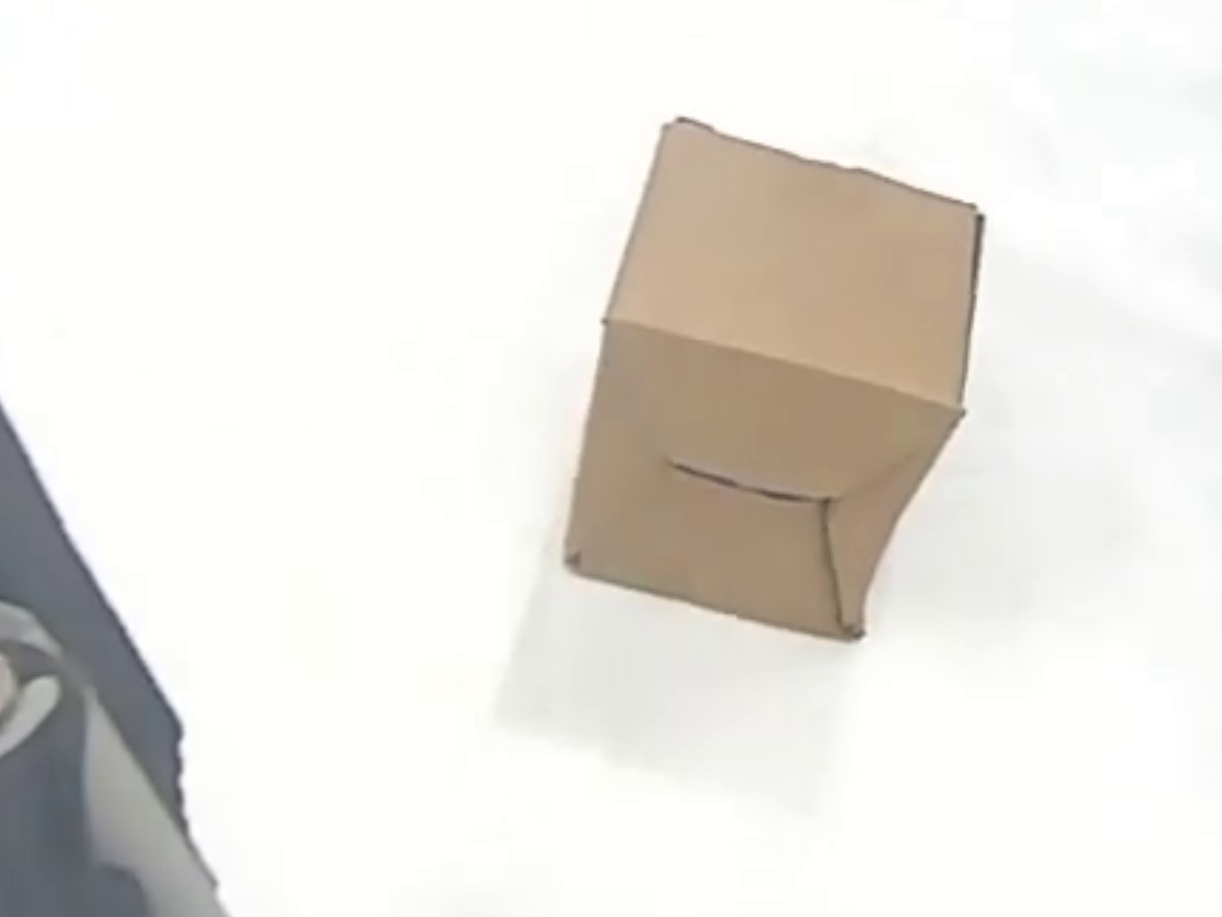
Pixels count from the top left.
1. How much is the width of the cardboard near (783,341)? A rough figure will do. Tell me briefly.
Approximately 0.08 m.
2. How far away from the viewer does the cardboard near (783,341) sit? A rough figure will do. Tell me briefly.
Its depth is about 0.29 m.
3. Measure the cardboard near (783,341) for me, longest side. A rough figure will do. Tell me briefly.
Estimated 0.11 m.
